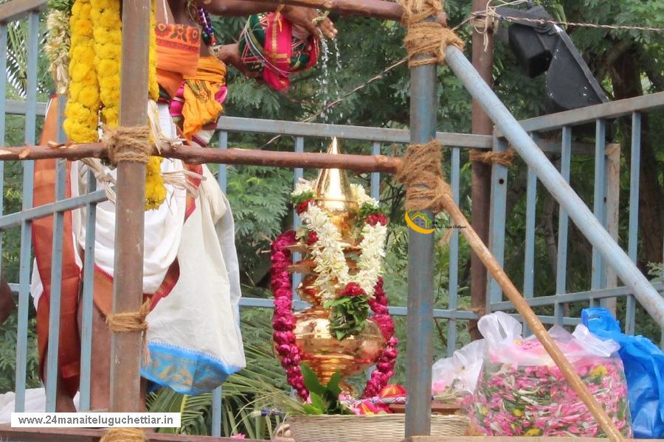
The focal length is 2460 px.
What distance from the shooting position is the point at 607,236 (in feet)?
18.5

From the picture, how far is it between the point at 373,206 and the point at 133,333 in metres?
2.57

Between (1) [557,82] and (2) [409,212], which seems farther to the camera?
(1) [557,82]

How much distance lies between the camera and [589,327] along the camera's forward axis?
768cm

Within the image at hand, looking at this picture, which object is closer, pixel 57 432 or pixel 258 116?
pixel 57 432

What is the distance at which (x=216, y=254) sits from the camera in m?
8.66

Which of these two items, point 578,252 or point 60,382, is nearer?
point 60,382

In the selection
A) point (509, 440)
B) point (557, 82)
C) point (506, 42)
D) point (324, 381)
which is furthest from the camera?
point (506, 42)

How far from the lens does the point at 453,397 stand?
7553 mm

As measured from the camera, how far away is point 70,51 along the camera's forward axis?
22.6 feet

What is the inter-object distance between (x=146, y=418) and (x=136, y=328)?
218 mm

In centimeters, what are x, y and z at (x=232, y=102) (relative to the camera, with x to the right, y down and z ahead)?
(-56, -67, 1390)

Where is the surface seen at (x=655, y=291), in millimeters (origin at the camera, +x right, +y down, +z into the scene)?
(714, 155, 5431)

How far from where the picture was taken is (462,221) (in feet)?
19.7

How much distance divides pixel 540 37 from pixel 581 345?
4.12 m

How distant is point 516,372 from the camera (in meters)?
6.94

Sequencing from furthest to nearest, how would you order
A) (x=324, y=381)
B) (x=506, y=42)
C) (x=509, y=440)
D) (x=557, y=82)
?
1. (x=506, y=42)
2. (x=557, y=82)
3. (x=324, y=381)
4. (x=509, y=440)

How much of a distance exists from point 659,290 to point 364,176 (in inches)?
239

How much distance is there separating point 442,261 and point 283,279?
517 cm

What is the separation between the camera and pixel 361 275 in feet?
26.4

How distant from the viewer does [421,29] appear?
6315 millimetres

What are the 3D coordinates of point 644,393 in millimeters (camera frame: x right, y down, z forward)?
(952, 527, 7500)

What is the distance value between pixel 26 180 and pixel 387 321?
1.46m
